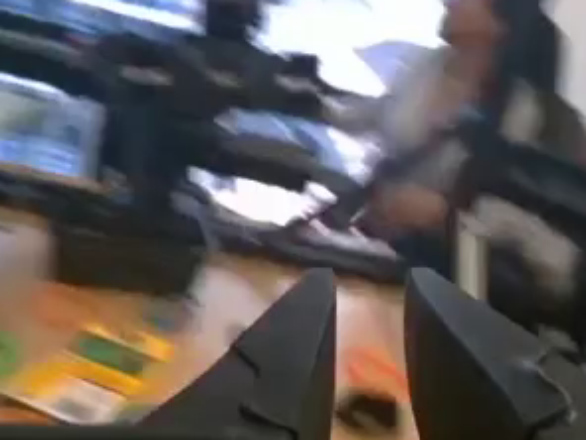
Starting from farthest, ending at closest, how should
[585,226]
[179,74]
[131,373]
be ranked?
[585,226] → [179,74] → [131,373]

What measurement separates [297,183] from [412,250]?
0.997ft

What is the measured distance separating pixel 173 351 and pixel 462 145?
44.1 centimetres

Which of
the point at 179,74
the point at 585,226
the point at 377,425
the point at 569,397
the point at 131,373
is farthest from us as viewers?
the point at 585,226

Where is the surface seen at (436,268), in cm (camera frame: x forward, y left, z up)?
(80.0, -17.9, -6.0)

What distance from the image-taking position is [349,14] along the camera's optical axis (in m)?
1.851

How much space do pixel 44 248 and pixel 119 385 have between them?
0.257m

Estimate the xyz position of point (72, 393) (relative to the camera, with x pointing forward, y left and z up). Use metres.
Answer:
(0.418, 0.141, -0.110)

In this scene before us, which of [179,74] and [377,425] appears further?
[179,74]

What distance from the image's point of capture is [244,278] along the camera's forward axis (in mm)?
705

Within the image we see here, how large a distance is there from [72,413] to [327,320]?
362 millimetres

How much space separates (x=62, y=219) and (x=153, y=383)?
0.253 meters

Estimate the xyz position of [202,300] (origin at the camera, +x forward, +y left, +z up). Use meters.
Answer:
(0.624, 0.086, -0.076)

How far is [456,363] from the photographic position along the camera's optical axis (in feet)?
0.254

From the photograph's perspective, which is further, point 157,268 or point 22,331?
point 157,268

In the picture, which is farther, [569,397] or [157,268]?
[157,268]

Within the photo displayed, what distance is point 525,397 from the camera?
0.212ft

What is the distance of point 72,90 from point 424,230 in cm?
61.1

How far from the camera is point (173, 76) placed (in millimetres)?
568

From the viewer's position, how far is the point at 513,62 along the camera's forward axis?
746 mm

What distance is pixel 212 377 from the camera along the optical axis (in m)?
0.069

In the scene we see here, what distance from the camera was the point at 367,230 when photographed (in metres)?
0.822

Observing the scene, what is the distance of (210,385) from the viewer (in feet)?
0.220
